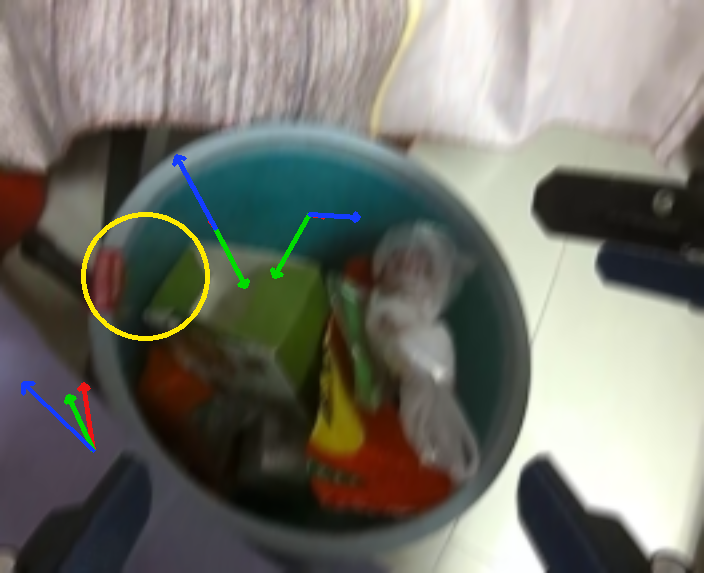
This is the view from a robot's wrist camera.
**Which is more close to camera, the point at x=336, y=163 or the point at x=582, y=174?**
The point at x=582, y=174

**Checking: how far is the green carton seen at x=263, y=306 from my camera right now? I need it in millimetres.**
263 mm

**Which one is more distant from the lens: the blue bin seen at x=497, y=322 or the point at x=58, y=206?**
The point at x=58, y=206

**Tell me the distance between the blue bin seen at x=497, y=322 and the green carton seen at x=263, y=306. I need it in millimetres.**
137 mm

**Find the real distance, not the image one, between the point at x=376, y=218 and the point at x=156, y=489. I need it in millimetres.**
228 mm

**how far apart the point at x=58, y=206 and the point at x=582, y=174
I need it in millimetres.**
726 mm

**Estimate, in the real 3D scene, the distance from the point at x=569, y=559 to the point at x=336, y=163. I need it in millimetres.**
258 mm

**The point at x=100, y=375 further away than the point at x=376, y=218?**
No

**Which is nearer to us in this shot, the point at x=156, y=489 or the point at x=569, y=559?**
The point at x=569, y=559

